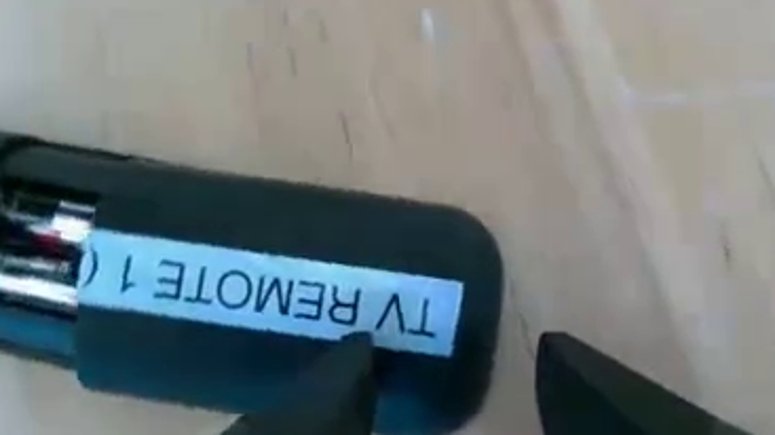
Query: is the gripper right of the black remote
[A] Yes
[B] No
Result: A
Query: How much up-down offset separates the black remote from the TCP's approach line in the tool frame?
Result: up by 1.1 cm
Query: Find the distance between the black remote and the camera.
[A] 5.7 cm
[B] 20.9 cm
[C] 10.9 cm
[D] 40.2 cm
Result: C
